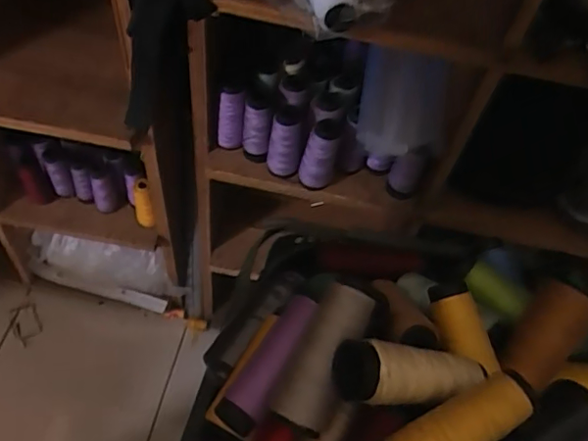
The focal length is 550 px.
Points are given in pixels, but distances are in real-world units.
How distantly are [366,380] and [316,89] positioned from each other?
503 mm

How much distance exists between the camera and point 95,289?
130.0 centimetres

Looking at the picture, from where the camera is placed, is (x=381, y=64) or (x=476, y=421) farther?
(x=381, y=64)

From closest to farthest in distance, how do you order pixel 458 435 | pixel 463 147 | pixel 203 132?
1. pixel 458 435
2. pixel 463 147
3. pixel 203 132

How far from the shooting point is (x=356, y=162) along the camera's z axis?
31.88 inches

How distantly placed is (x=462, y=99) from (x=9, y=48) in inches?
27.62

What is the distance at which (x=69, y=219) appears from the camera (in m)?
1.063

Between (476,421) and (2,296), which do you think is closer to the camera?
(476,421)

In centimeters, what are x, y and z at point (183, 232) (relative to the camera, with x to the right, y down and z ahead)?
(-22.4, 2.5, 111.5)

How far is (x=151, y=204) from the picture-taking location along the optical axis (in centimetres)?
102.2

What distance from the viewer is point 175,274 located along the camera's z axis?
1210mm

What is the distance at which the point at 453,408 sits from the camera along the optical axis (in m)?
0.352

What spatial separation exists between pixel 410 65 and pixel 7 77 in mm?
619

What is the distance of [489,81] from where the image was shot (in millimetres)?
591

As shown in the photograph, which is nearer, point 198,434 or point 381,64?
point 198,434

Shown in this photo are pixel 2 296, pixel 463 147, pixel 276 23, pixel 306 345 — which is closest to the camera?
pixel 306 345

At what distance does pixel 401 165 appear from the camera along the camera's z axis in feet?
2.536

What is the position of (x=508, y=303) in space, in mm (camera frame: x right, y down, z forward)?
(187, 72, 479)

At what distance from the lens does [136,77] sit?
2.468 feet

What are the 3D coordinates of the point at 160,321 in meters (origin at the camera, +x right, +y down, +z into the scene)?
(-0.328, 0.249, 1.343)

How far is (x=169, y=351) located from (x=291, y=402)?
102.9cm

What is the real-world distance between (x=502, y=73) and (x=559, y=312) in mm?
269

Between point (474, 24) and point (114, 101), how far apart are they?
0.539 m
